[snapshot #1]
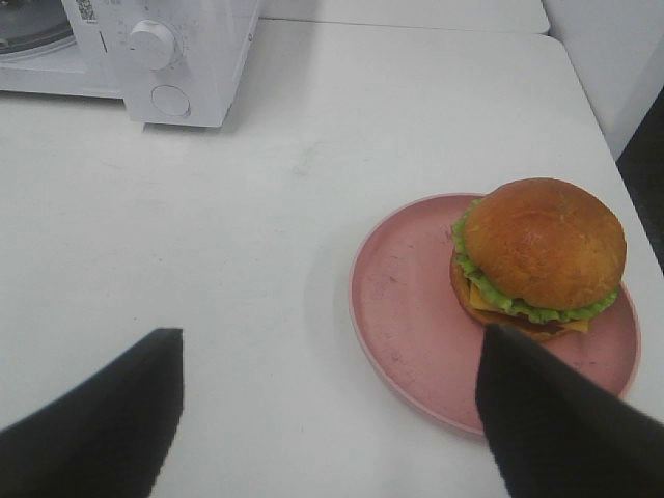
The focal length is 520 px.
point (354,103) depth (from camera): 57.2 cm
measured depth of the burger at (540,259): 33.0 cm
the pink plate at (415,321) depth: 39.2 cm
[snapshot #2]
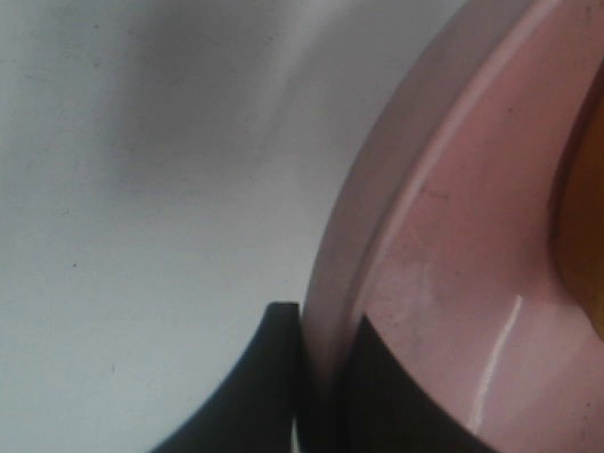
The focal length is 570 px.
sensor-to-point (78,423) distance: 18.7 cm
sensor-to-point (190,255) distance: 18.7 cm
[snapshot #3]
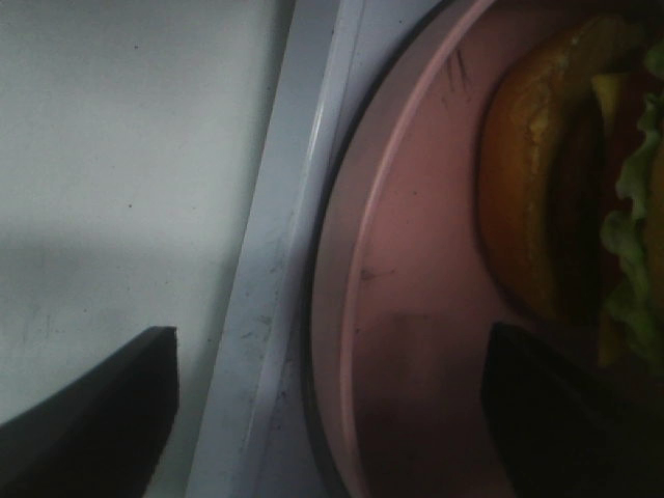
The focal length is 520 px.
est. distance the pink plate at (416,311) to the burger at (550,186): 6.1 cm
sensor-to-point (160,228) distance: 17.4 cm
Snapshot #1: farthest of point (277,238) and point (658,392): point (277,238)
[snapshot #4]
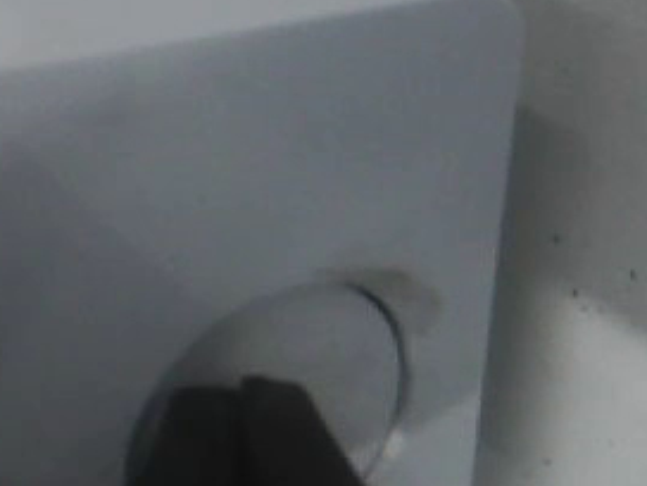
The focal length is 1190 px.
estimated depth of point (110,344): 10.8 cm
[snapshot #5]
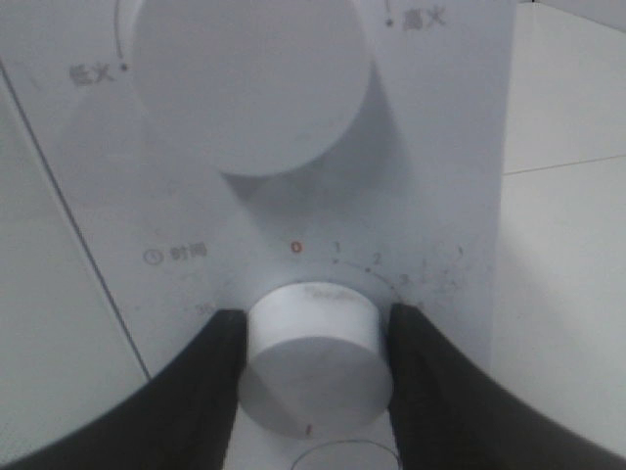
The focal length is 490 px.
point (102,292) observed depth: 11.5 cm
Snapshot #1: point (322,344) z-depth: 38.0 cm
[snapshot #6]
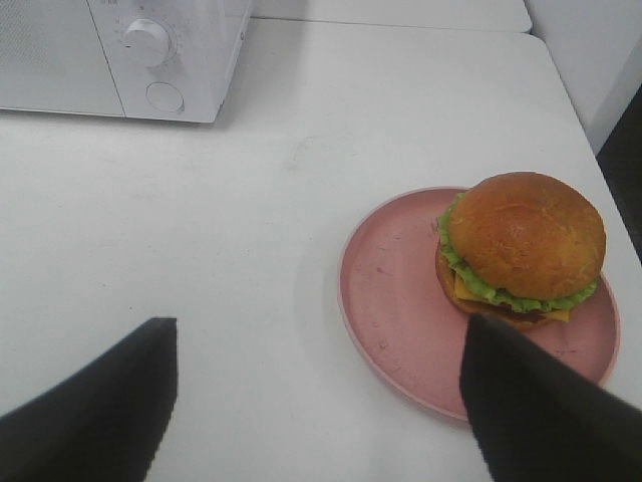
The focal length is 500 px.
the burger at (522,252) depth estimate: 33.0 cm
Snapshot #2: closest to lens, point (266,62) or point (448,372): point (448,372)
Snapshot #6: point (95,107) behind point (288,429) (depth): 17.3 cm
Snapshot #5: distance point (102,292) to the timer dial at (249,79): 6.8 cm
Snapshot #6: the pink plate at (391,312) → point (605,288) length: 16.5 cm
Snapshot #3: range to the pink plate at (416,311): 18.3 cm
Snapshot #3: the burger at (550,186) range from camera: 17.2 cm
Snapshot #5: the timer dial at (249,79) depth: 7.5 cm
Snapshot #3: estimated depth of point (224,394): 15.6 cm
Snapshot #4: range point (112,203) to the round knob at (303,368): 3.1 cm
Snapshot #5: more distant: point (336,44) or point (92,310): point (92,310)
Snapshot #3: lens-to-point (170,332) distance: 11.4 cm
